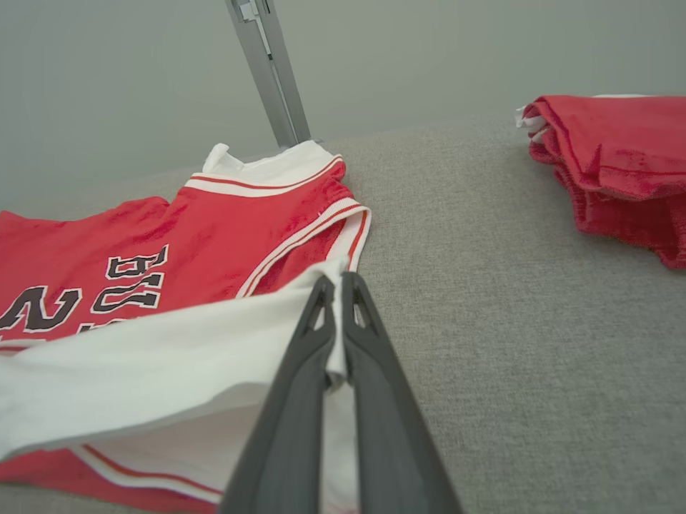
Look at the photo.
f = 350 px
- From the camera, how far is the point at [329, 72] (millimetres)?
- I'd estimate 640 millimetres.
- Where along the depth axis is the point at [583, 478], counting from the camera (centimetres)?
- Its depth is about 12.8 centimetres.
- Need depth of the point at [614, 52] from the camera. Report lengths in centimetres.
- 57.8 centimetres.
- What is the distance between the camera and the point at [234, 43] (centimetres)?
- Its depth is about 61.0 centimetres.
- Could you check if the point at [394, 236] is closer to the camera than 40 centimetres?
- yes
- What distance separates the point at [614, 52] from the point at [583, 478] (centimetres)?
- approx 71.1 centimetres
